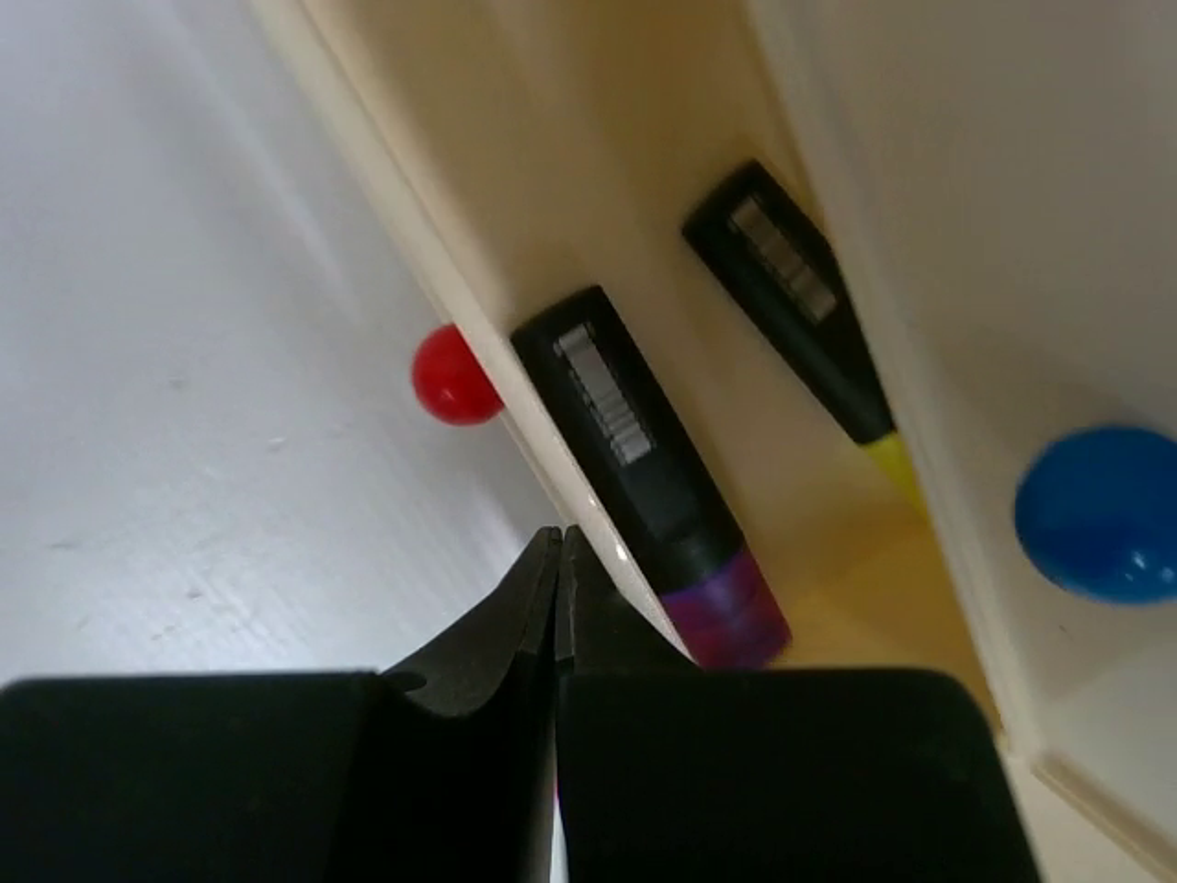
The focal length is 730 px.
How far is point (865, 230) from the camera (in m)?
0.096
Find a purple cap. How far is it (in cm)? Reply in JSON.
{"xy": [729, 620], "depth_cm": 15.5}
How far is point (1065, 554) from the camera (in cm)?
7.5
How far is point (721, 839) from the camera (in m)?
0.029
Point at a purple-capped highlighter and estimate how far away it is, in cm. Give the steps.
Location: (618, 424)
Edge pixels: (608, 513), (701, 460)
Size in the image = sqrt((701 - 608)**2 + (513 - 460)**2) = 107 px
Actual size ~ 2.3 cm
Distance = focal length * actual size / size in the image = 730 * 2.3 / 107 = 15.7 cm
